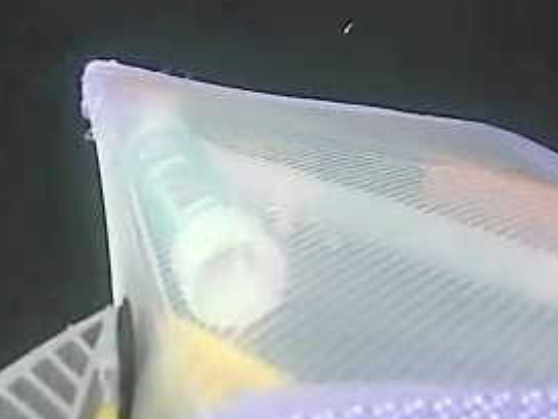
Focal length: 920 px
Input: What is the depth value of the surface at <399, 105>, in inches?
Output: 12.1 in
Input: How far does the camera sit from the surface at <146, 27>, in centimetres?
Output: 29.6 cm
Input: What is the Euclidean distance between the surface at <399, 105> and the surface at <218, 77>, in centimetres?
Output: 6.1 cm
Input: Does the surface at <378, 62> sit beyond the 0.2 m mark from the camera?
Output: Yes
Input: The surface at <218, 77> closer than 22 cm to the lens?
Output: No
